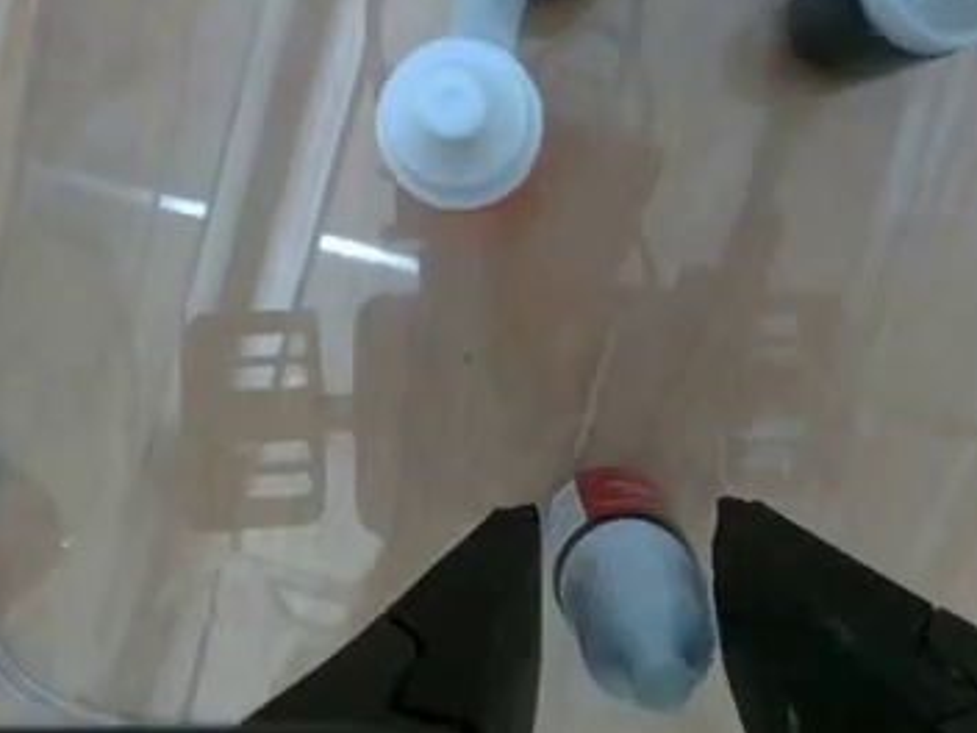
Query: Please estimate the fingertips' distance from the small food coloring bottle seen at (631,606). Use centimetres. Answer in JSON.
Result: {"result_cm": 2.1}
